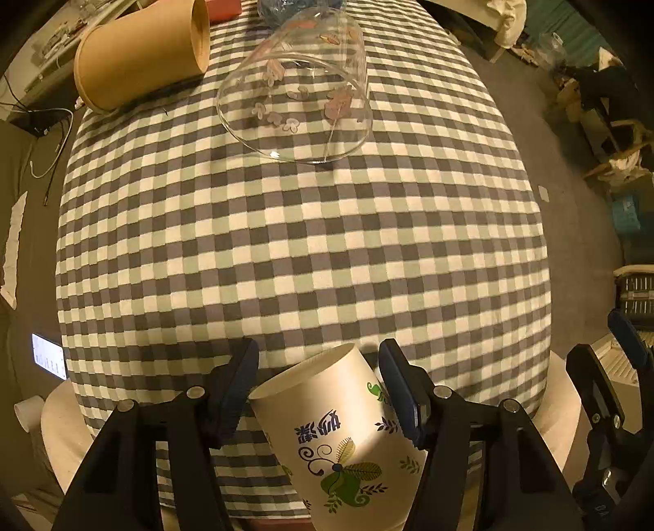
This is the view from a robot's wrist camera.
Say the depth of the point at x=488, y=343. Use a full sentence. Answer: In camera coordinates, the point at x=488, y=343 has a depth of 13.5 cm.
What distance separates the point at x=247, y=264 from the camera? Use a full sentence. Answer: From the viewpoint of this photo, the point at x=247, y=264 is 12.9 cm away.
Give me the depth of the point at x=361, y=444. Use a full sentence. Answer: Looking through the camera, the point at x=361, y=444 is about 7.7 cm away.
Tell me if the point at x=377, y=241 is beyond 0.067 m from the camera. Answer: Yes.
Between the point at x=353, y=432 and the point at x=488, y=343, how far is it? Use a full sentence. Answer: The real-world distance between the point at x=488, y=343 and the point at x=353, y=432 is approximately 11.6 cm.
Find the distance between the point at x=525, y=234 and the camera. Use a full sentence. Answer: The range from the camera to the point at x=525, y=234 is 14.1 cm.
